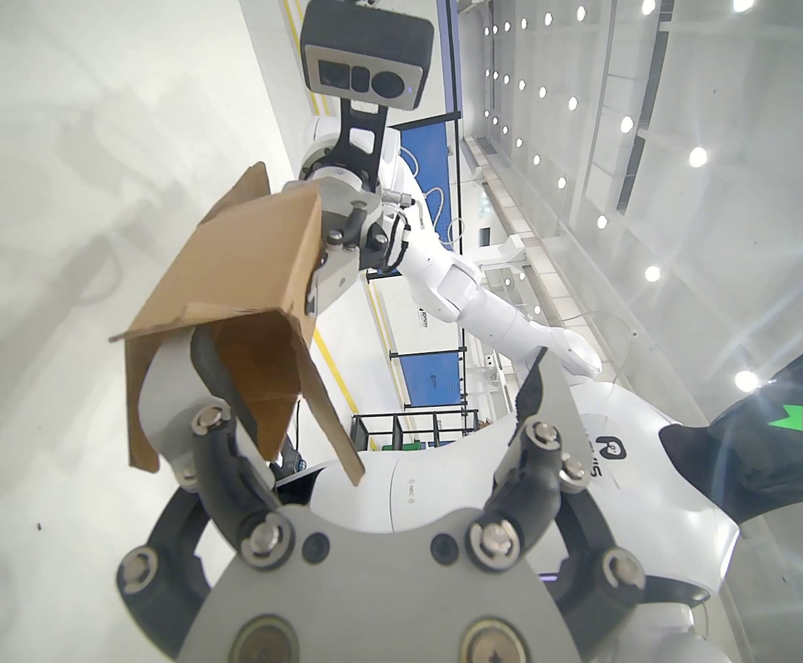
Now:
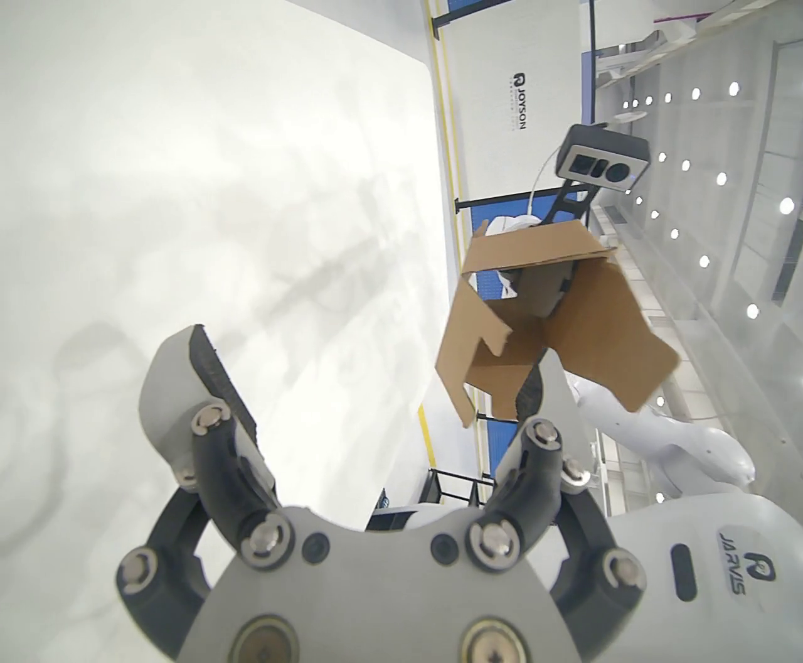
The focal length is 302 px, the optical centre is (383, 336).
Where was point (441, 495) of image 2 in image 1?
[368, 436]
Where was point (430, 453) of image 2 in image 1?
[349, 400]
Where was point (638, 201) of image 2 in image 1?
[505, 130]
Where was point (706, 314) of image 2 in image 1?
[566, 230]
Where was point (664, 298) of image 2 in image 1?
[532, 220]
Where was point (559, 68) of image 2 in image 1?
out of view
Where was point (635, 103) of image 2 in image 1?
[495, 29]
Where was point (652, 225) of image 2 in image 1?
[518, 153]
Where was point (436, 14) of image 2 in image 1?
out of view
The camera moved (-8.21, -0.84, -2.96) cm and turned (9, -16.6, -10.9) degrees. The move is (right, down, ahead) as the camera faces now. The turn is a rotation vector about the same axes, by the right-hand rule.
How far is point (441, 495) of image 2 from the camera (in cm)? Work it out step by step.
Match in image 1: (368, 436)
Lens distortion: small
With the camera's turn undone = (368, 436) rotated by (-9, 16.6, 10.9) degrees = (433, 498)
Disparity in x = 433 - 441 = -8 px, too small to triangulate
Estimated depth ≈ 265.0 cm
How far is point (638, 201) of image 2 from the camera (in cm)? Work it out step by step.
Match in image 1: (505, 130)
Lens distortion: too large to triangulate
Estimated depth ≈ 546.4 cm
